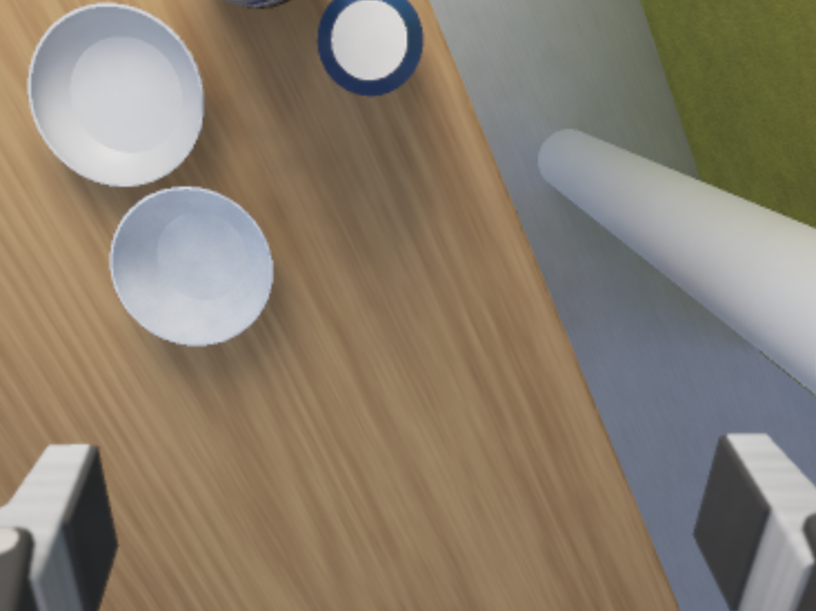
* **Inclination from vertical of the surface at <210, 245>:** 90 degrees
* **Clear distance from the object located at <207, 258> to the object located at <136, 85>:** 0.7 centimetres
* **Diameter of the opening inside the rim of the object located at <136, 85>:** 8.6 centimetres
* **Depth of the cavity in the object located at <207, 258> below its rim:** 2.8 centimetres
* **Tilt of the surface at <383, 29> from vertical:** 90 degrees
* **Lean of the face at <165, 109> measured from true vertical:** 90 degrees
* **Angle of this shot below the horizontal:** 74 degrees
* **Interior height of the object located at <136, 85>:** 1.9 centimetres
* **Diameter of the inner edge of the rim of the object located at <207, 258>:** 8.4 centimetres
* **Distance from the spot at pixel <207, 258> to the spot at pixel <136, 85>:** 9.8 centimetres
